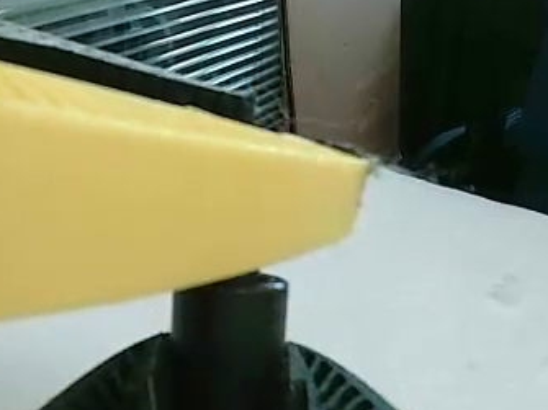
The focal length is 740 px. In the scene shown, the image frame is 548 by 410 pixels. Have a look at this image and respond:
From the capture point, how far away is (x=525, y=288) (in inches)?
15.16

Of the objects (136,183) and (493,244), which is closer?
(136,183)

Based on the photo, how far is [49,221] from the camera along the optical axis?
3.16 inches

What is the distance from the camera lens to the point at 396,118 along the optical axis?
75.67 inches

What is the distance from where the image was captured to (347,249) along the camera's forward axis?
1.344 feet

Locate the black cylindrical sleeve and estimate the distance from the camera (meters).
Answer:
(226, 409), 0.119 meters

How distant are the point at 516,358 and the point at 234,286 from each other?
0.255 meters

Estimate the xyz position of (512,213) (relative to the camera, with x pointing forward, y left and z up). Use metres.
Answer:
(0.453, -0.145, -0.005)

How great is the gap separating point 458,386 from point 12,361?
0.194 meters

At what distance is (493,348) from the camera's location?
34.2 centimetres

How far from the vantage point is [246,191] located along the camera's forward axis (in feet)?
0.337

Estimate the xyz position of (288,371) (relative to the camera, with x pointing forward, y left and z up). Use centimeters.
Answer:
(12.3, -0.2, -2.8)

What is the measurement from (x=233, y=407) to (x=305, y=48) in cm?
154.9

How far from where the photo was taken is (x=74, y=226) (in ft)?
0.271

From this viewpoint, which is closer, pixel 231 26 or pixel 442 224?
pixel 442 224

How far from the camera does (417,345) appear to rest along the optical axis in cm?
34.0

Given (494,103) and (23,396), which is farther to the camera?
(494,103)

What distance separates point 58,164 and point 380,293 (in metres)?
0.309
